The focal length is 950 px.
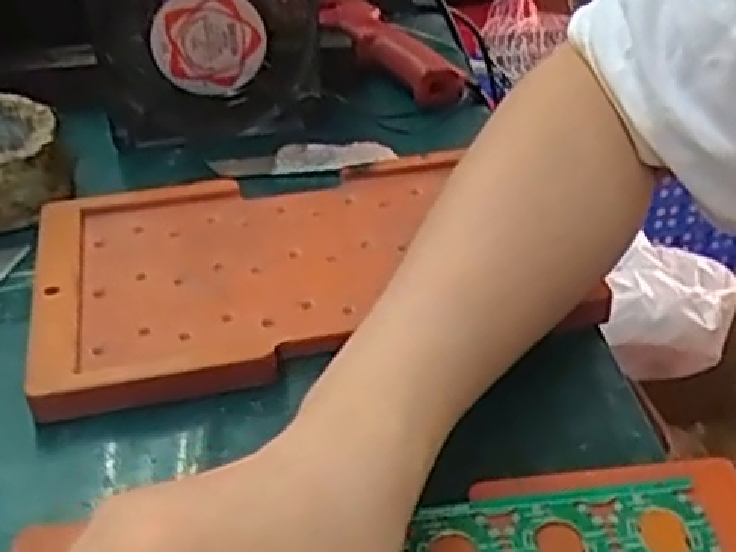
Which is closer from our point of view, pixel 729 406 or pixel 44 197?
pixel 44 197

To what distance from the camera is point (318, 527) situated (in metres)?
0.25

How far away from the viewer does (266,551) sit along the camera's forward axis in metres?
0.24

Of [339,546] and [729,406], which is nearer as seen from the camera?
[339,546]

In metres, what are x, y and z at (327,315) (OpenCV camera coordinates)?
(-0.017, 0.017, 0.409)

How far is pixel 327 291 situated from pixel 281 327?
30 mm

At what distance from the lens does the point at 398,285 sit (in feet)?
1.10

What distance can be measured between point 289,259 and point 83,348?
99 millimetres

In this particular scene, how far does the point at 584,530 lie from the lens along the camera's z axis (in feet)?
1.00

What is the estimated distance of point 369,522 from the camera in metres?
0.26

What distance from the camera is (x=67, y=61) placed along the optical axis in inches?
22.60

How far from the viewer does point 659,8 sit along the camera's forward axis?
0.34 m

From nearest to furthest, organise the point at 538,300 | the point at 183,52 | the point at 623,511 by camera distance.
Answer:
1. the point at 623,511
2. the point at 538,300
3. the point at 183,52

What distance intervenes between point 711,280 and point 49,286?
0.69m

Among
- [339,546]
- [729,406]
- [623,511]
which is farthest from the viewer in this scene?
[729,406]

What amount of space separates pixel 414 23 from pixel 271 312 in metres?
0.36

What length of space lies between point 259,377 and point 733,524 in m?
0.19

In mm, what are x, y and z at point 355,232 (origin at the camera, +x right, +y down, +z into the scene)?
(-5, -21, 456)

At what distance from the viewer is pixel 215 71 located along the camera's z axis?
53.2 cm

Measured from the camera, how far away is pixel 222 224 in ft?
1.52

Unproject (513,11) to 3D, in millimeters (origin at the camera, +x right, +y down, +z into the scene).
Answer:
(227, -413, 1470)

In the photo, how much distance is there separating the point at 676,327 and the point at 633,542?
0.58 meters
